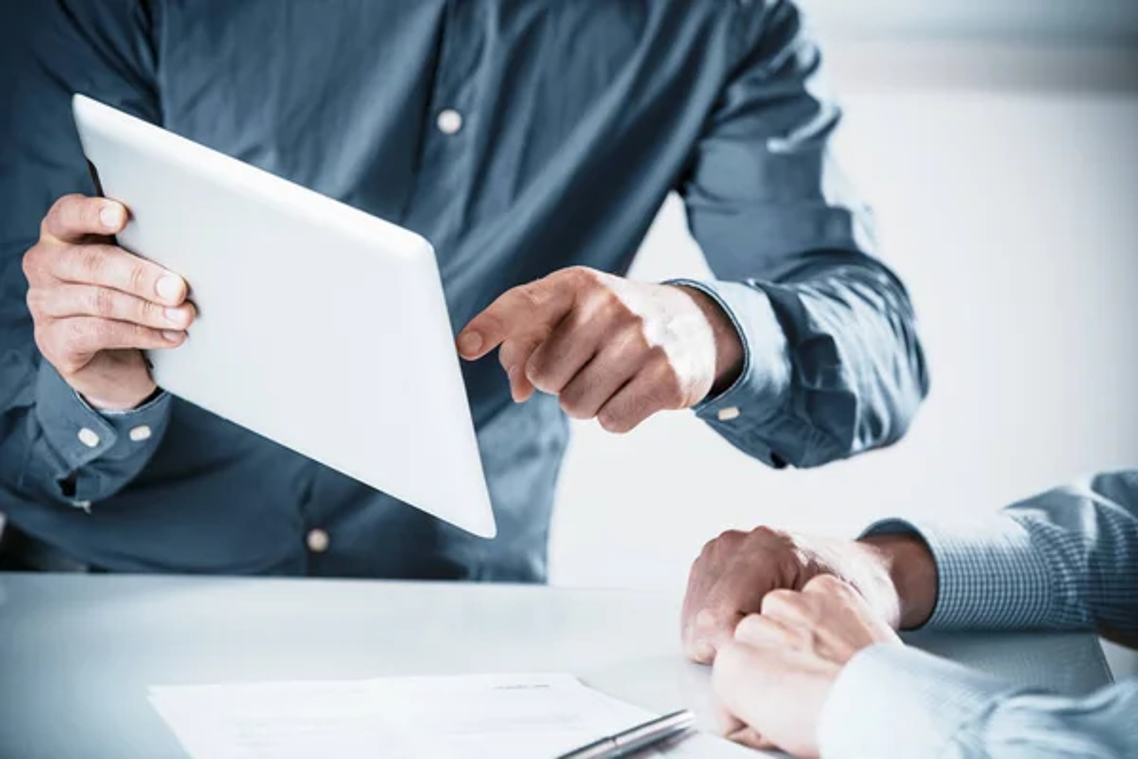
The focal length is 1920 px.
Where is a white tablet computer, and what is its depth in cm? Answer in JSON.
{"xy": [300, 315], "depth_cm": 83.3}
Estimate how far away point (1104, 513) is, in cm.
97.1
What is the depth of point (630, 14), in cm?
117.2
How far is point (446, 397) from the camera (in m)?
0.803
